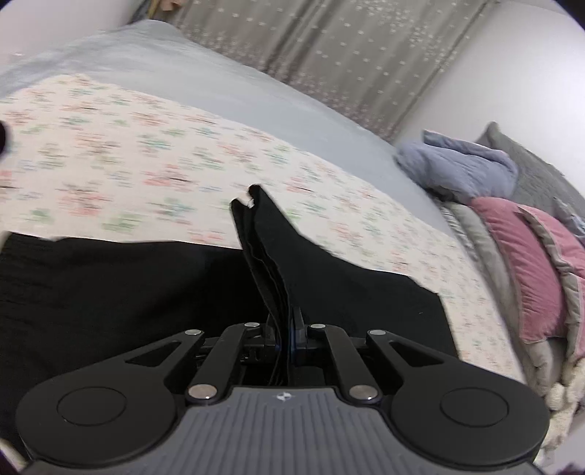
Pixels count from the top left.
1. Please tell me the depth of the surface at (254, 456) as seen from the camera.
Around 4.3 centimetres.
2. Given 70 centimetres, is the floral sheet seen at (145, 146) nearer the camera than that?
Yep
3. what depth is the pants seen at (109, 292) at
That's 14.1 centimetres.
